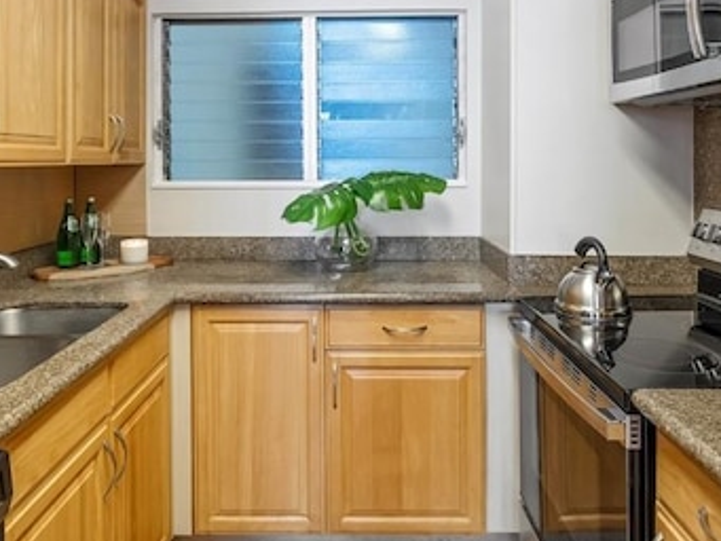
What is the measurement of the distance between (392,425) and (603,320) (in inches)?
33.1

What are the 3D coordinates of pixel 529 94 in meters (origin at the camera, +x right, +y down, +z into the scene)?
(0.59, -0.62, 2.46)

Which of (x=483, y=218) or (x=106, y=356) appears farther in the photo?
(x=483, y=218)

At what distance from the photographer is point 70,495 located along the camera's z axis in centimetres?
157

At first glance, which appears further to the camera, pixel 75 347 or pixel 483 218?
pixel 483 218

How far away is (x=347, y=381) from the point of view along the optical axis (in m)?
2.43

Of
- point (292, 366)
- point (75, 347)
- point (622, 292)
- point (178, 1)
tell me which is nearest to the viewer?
point (75, 347)

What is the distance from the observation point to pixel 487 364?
7.92 ft

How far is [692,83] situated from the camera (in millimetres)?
1703

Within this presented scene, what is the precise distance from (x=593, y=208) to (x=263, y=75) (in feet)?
5.04

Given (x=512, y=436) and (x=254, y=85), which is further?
(x=254, y=85)

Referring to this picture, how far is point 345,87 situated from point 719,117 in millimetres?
1501

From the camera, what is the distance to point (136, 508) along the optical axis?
6.70ft

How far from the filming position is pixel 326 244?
2962 millimetres

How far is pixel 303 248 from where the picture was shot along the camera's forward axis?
3.08 m

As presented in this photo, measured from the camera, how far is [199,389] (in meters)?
2.43

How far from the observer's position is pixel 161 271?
283 centimetres

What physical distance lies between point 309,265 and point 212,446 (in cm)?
86

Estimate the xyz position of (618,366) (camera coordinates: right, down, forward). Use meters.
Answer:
(0.54, 0.20, 1.52)

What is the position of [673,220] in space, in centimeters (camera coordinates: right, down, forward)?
(110, -18, 251)

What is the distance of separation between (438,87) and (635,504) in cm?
212

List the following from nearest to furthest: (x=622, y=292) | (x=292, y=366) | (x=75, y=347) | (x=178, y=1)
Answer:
(x=75, y=347) → (x=622, y=292) → (x=292, y=366) → (x=178, y=1)

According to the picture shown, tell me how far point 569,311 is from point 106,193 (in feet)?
6.84
